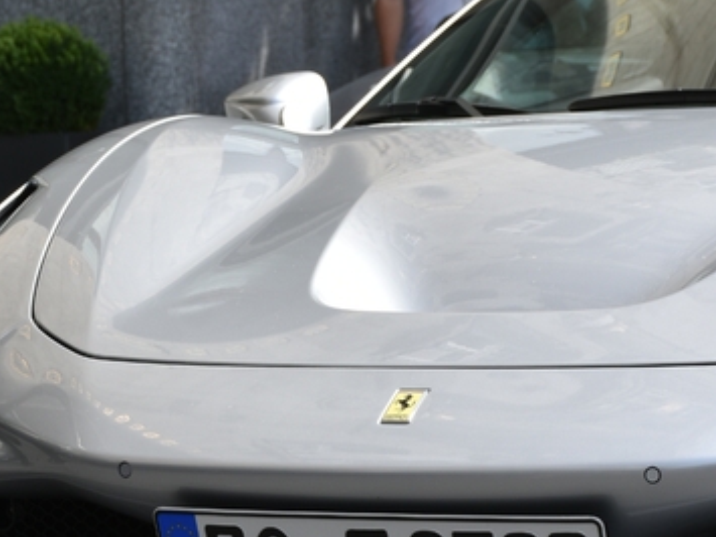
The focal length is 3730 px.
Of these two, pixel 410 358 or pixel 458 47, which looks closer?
pixel 410 358

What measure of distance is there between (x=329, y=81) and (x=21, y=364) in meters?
13.3

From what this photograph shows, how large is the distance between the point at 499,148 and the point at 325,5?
1220 centimetres

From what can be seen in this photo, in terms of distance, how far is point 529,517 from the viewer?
4.20 meters

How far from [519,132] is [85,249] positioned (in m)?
0.93

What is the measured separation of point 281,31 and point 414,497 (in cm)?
1328

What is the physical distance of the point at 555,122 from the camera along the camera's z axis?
20.1 ft

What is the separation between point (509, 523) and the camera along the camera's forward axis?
4.22 meters

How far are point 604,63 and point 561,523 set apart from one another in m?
2.60

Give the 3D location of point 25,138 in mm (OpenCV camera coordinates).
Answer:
(-1346, -526, 15066)

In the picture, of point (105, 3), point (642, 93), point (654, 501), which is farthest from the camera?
point (105, 3)

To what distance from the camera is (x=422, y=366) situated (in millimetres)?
4610

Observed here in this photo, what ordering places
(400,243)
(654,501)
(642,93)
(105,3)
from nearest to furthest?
(654,501) → (400,243) → (642,93) → (105,3)

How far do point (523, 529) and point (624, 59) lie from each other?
2555 millimetres

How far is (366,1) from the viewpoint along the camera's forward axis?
18559 mm

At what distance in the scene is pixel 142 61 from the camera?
16.2m

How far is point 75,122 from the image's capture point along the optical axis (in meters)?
15.3

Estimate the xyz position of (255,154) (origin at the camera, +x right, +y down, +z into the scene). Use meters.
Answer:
(-0.17, -0.19, 6.08)

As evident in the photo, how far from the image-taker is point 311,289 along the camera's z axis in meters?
5.05

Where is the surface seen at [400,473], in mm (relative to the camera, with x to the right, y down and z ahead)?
(49, 235, 4278)

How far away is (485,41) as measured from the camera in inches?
280

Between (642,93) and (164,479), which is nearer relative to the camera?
(164,479)

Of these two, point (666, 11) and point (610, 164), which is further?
point (666, 11)
